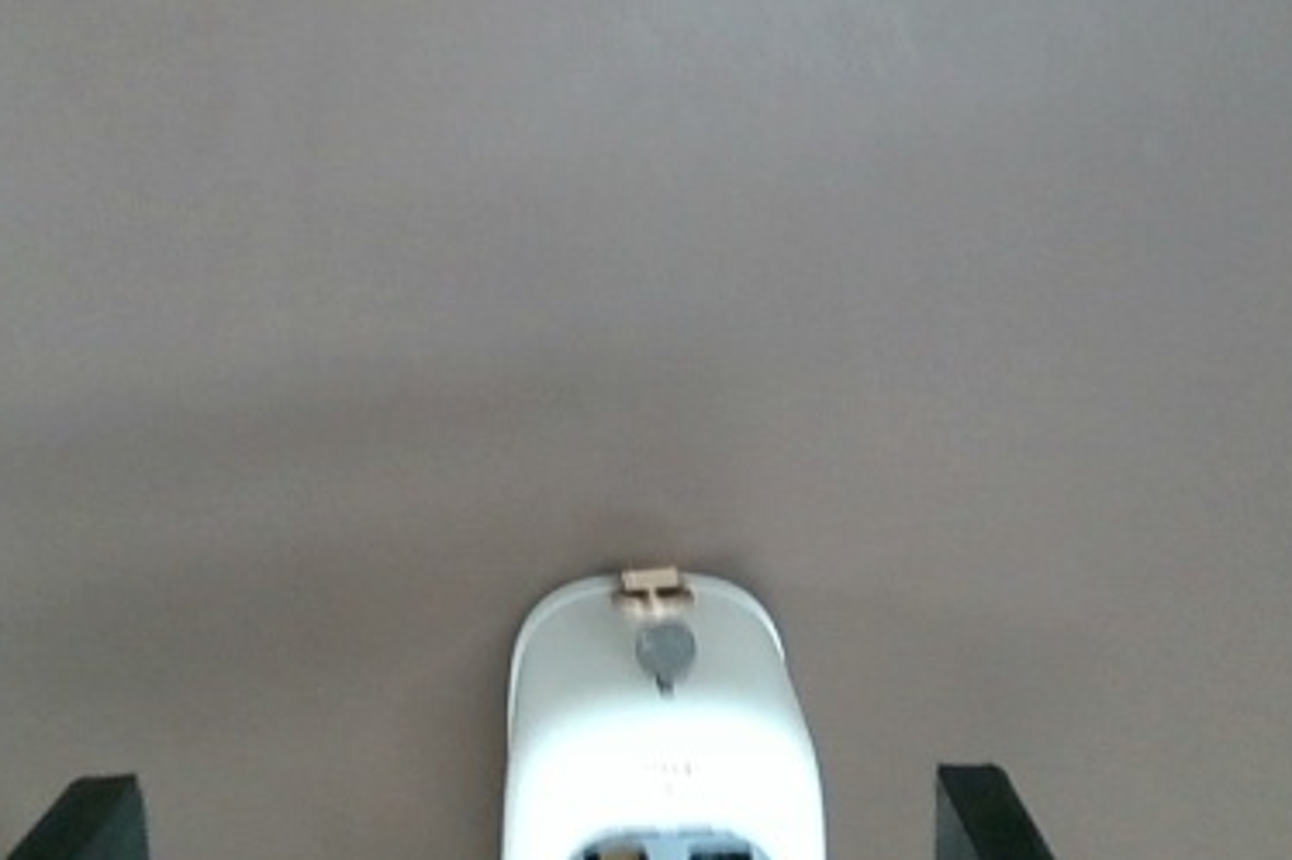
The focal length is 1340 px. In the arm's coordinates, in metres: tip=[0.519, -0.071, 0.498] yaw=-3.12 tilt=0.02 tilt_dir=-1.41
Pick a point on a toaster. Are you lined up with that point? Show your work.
Toaster: at (665, 837)
Going straight down, the gripper lands at: (601, 324)
Gap right in the image ≈ 0.026 m
Gap up in the image ≈ -0.200 m
Image right, in the arm's axes = (cos(yaw), sin(yaw)) = (cos(-3.12), sin(-3.12)) = (-1.000, -0.022)
Image up, in the arm's axes = (-sin(yaw), cos(yaw)) = (0.022, -1.000)
Move = gap right × image right + gap up × image up = 0.026 × (-1.000, -0.022) + (-0.200) × (0.022, -1.000) = (-0.030, 0.199) m
Goal = tip + move = (0.519, -0.071) + (-0.030, 0.199) = (0.489, 0.128) m
Distance to move = √((-0.030)² + 0.199²) = 0.201 m
Lined up (within 0.02 m)? 0.201 ≥ 0.02, so no
